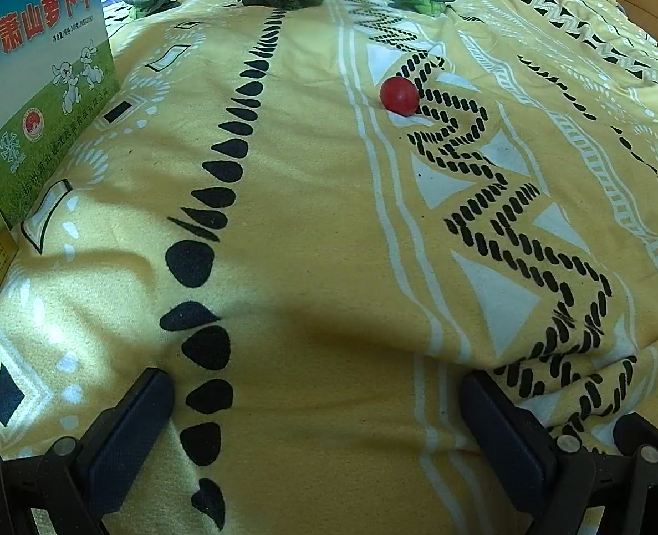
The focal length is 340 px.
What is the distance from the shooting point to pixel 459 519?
68mm

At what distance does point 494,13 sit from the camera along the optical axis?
53.8cm

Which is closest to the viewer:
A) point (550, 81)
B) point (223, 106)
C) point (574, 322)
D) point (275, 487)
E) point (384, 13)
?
point (275, 487)

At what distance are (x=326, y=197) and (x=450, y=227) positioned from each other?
0.052m

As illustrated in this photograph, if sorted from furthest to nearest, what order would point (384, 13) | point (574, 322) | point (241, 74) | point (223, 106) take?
point (384, 13) → point (241, 74) → point (223, 106) → point (574, 322)

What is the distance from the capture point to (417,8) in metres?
0.439

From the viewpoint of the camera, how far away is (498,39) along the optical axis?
1.137 feet

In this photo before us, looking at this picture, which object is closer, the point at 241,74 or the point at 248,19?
the point at 241,74

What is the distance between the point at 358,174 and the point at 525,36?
59.2cm

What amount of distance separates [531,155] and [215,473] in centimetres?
22.4

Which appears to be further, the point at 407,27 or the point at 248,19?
the point at 407,27

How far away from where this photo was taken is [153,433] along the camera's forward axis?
0.076 metres

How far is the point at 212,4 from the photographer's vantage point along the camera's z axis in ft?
1.377

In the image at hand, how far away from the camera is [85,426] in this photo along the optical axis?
0.246ft

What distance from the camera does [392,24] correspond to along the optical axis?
344 millimetres

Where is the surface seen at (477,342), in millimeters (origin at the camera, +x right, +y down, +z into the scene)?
(45, 22, 95)

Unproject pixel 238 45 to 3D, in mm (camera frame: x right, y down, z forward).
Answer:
(-72, -182, 229)

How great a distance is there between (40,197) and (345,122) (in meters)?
0.180

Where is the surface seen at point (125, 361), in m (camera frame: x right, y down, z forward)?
(-0.062, 0.028, 0.088)

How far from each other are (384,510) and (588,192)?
0.203 metres

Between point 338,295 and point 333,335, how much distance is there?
0.039ft

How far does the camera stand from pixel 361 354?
9.5cm

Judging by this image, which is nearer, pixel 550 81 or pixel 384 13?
pixel 550 81
